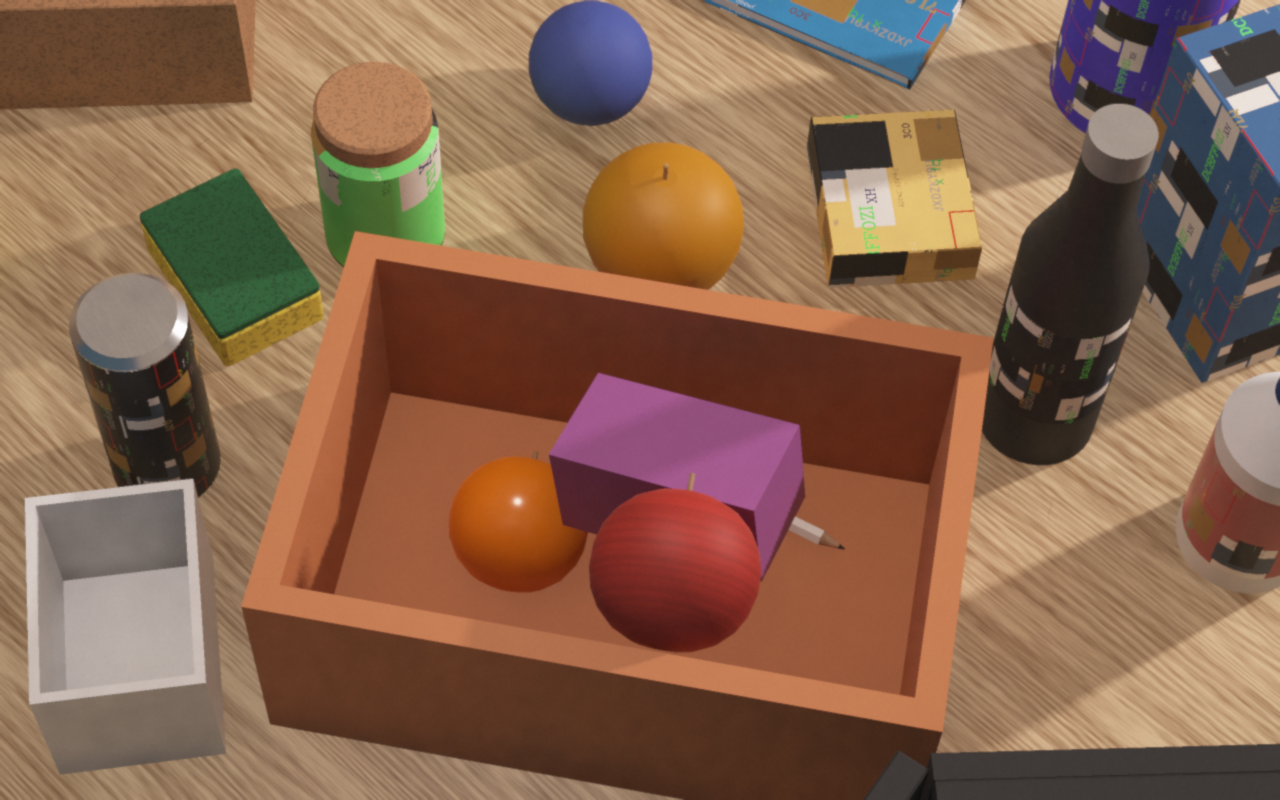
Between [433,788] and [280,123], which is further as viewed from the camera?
[280,123]

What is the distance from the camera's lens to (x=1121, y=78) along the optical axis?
4.225ft

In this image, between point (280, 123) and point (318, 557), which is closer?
point (318, 557)

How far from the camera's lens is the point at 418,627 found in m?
1.041

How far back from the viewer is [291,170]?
131.6 cm

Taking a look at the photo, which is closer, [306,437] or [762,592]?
[306,437]

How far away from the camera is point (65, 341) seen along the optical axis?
4.116 feet

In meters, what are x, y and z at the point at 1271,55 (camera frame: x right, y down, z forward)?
(0.298, -0.162, 1.159)

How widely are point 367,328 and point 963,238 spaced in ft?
1.053

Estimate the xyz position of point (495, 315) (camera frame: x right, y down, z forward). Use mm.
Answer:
(-68, -40, 1163)

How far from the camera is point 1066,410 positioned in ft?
3.893

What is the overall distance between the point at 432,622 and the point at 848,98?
1.484ft

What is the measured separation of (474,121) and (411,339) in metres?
0.189

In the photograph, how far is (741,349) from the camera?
1149 millimetres

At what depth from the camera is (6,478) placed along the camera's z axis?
1.211m

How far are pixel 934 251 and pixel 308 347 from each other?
32.5 centimetres

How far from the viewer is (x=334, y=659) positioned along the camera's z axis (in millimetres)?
1071

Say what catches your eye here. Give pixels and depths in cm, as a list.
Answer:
- jar (377, 157): 118.9 cm
- box (892, 198): 128.0 cm
